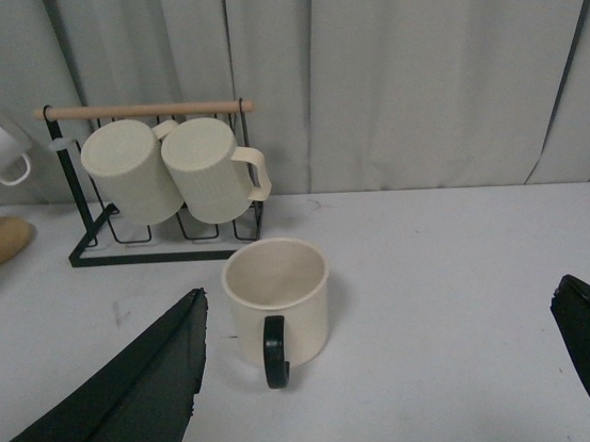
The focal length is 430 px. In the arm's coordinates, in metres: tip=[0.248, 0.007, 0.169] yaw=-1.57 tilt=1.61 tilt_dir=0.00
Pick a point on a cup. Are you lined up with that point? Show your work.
Cup: at (275, 278)
Spot straight below the gripper: below the image
Offset right in the image ≈ -0.069 m
Offset up in the image ≈ 0.272 m
Image right, in the arm's axes = (cos(yaw), sin(yaw)) = (cos(-1.57), sin(-1.57)) = (0.001, -1.000)
Image up, in the arm's axes = (-sin(yaw), cos(yaw)) = (1.000, 0.001)
Move = offset right × image right + offset up × image up = -0.069 × (0.001, -1.000) + 0.272 × (1.000, 0.001) = (0.272, 0.069) m
Goal = tip + move = (0.248, 0.007) + (0.272, 0.069) = (0.520, 0.076) m
Length of the move = √(0.272² + 0.069²) = 0.281 m
Lined up (within 0.02 m)? 0.281 ≥ 0.02, so no
